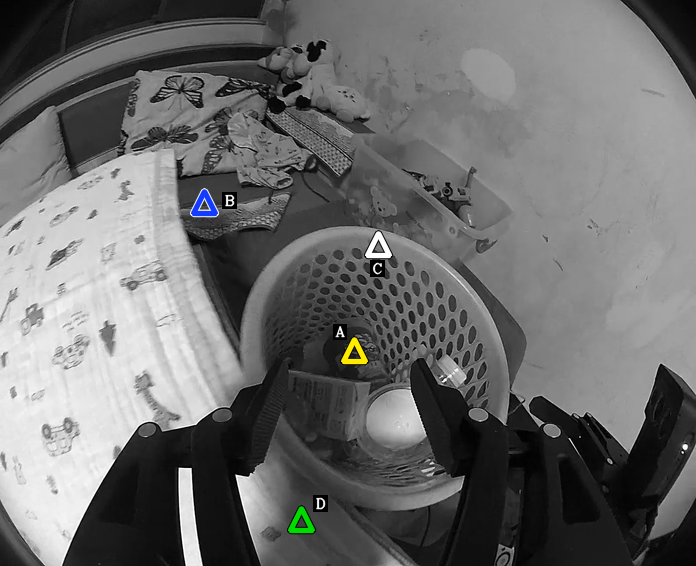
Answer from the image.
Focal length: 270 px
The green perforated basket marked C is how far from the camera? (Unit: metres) ~0.297 m
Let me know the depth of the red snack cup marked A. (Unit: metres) ~0.336 m
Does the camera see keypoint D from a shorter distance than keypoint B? yes
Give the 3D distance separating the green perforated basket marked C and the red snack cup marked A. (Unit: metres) ~0.136 m
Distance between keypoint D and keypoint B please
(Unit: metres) ~0.819 m
